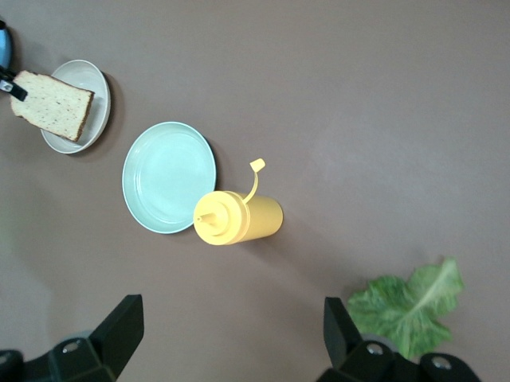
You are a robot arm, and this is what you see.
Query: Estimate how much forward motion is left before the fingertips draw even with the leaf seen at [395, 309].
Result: 230 mm
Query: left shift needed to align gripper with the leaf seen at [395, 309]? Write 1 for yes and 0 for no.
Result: 0
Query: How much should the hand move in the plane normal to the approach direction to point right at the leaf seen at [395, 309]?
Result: right: 198 mm, down: 125 mm
